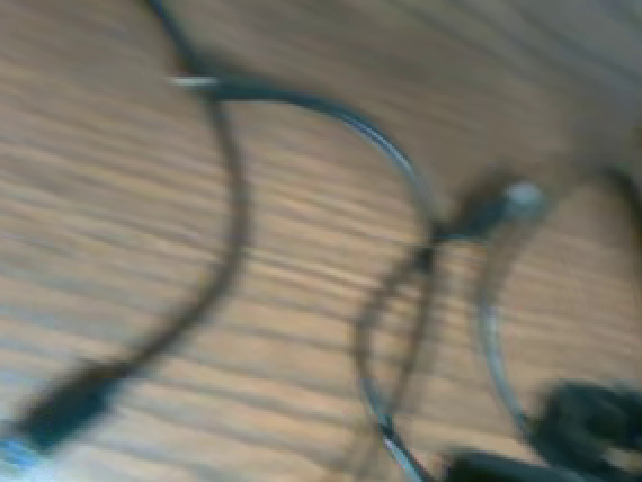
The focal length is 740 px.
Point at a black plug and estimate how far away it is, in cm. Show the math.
Pixel: (68, 406)
Edges: (0, 458), (120, 367)
Size in pixels = √((120 − 0)² + (458 − 367)²) = 151 px
Physical size ≈ 4.8 cm
Distance = focal length × physical size ÷ size in pixels = 740 × 4.8 ÷ 151 = 23.5 cm
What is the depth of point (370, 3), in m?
0.280
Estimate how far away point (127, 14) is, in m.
0.239
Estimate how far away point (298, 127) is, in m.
0.271
